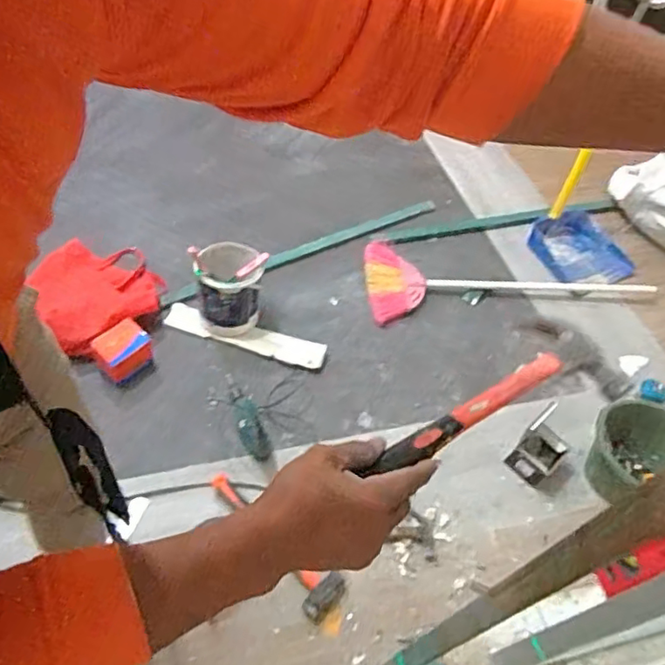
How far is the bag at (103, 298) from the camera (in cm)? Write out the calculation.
Edge pixels: (41, 319), (143, 256)
Real span: about 34.2 cm
Span in pixels = sqrt((143 - 41)^2 + (319 - 256)^2) = 120 px
Focal length: about 580 px
Distance from the camera = focal length * real span / span in pixels = 580 * 34.2 / 120 = 165.3 cm
